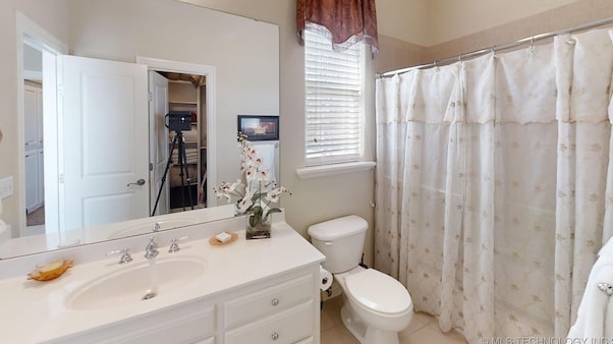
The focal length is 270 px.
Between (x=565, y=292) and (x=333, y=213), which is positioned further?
(x=333, y=213)

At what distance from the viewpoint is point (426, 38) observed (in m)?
2.50

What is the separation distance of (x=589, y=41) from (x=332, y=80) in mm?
1389

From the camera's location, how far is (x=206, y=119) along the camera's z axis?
5.02 feet

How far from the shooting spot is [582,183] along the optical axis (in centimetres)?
125

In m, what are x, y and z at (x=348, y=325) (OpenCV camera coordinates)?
(0.30, 1.07, 1.89)

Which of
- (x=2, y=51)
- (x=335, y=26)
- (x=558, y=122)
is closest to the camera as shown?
(x=2, y=51)

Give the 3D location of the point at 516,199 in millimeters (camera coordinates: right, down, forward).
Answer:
(1230, 164, 1557)

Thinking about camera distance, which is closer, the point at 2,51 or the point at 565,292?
the point at 2,51

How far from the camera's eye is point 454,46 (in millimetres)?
2301

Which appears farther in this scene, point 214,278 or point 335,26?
point 335,26

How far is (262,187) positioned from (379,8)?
1.75 metres

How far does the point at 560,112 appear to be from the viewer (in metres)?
1.28

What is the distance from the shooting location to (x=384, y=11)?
2.20m

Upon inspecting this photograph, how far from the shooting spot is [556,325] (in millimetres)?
1358

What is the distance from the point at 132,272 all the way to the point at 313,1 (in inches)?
72.9

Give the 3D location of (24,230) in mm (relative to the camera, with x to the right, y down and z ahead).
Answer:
(-1209, 251, 1180)

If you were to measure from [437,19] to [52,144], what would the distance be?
2.92 m

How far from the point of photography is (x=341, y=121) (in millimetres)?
2157

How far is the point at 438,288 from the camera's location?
1.95m

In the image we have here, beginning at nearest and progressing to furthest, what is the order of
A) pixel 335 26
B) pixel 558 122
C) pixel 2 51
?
pixel 2 51
pixel 558 122
pixel 335 26

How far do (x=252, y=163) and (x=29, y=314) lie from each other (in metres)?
1.05

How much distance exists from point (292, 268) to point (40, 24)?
1.50 m
